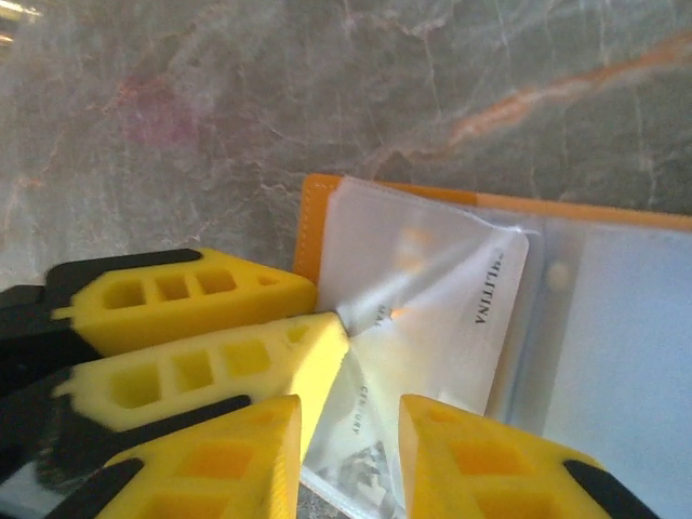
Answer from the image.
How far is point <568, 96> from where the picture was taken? 3.6 inches
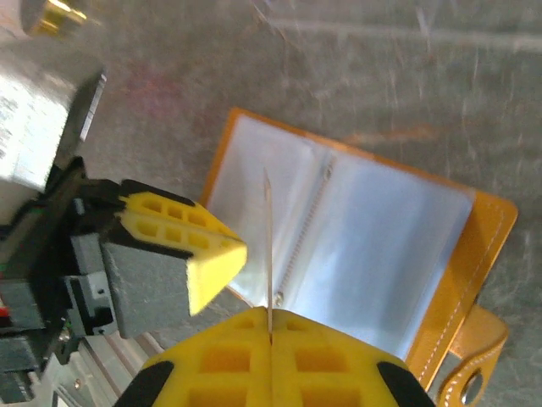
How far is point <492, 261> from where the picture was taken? 4.8 inches
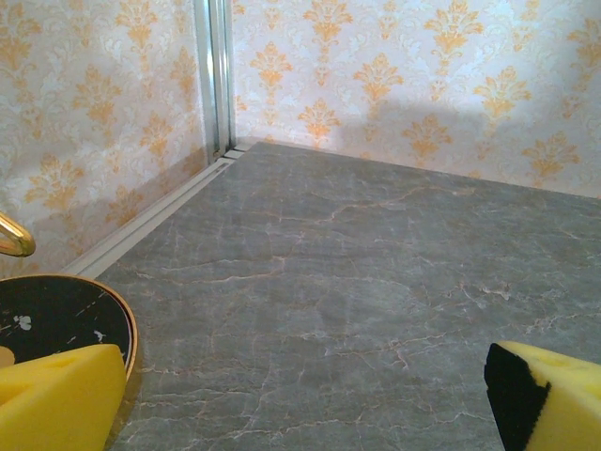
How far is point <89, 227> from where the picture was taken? 14.8 inches
